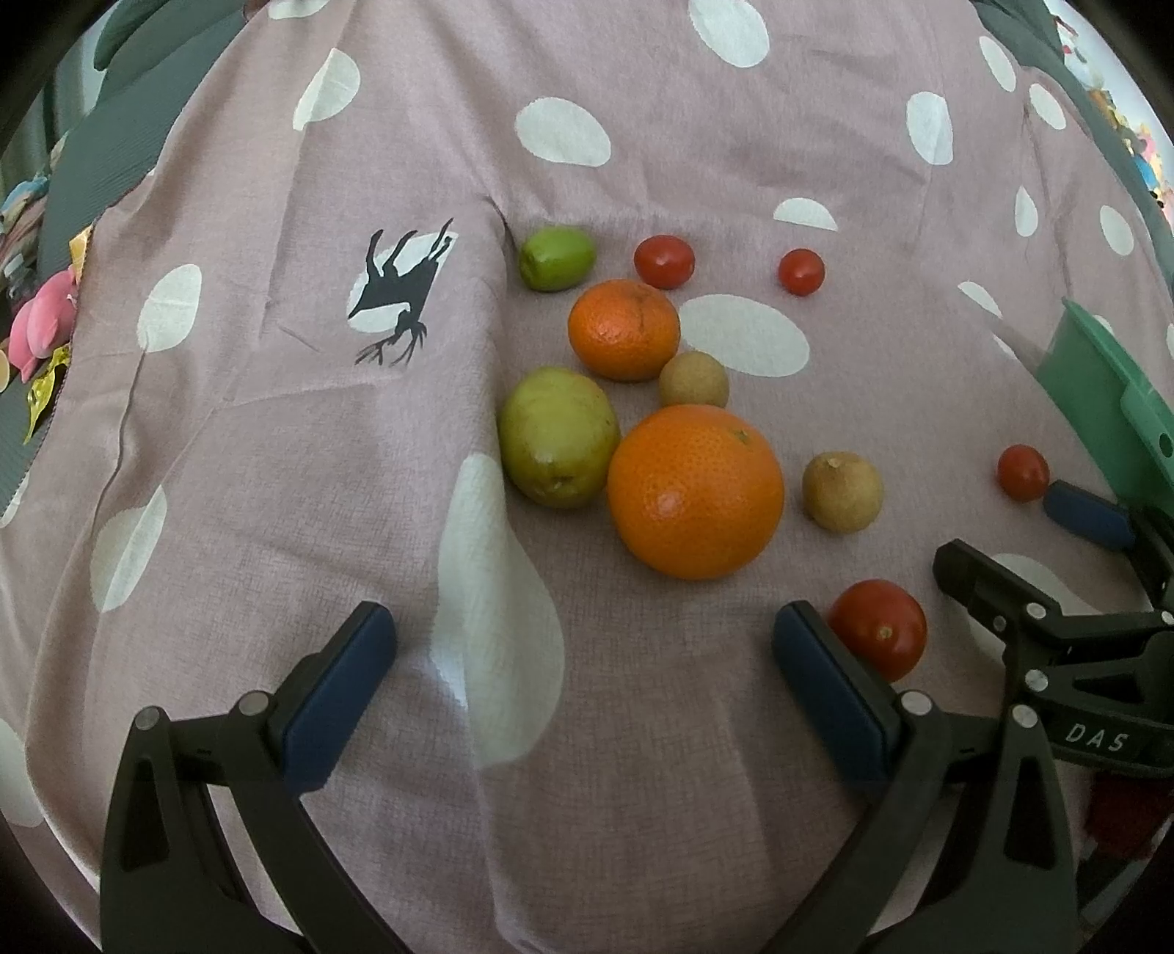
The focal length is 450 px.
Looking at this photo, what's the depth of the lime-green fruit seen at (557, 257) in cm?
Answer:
19.7
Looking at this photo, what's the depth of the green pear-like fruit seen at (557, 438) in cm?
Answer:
11.3
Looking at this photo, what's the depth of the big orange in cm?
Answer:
9.4
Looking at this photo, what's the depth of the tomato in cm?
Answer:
8.4
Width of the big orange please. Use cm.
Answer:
4.3
